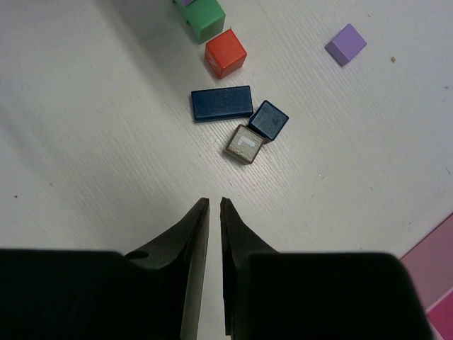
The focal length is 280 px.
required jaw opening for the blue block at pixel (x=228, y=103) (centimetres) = 3.0
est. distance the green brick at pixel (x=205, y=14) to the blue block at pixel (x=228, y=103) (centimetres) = 8.4
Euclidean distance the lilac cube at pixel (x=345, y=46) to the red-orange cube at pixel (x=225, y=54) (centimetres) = 13.2
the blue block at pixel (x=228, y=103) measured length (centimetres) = 6.0
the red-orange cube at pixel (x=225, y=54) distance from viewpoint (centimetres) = 26.2
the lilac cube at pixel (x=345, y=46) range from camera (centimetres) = 29.1
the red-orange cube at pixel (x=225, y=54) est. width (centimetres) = 3.5
